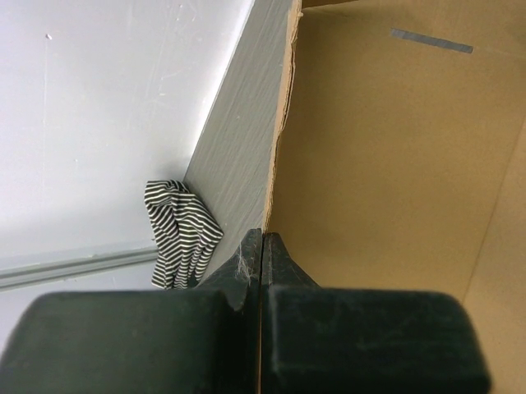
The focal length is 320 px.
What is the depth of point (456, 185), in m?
0.243
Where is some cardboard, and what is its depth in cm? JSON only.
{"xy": [399, 190], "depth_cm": 23.8}
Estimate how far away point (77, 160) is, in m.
0.521
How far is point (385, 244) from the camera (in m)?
0.243
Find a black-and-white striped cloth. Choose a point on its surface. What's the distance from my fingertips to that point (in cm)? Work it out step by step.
Where the fingertips would meet: pixel (258, 235), depth ≈ 14.9 cm
Black-and-white striped cloth: pixel (186, 233), depth ≈ 57.9 cm
Ahead = object depth - fingertip depth = 57.9 - 14.9 = 43.0 cm
Right of the fingertips ≈ -13.5 cm
Down from the fingertips ≈ 4.6 cm
Total distance = √(ahead² + right² + down²) = √(43.0² + (-13.5)² + 4.6²) = 45.3 cm
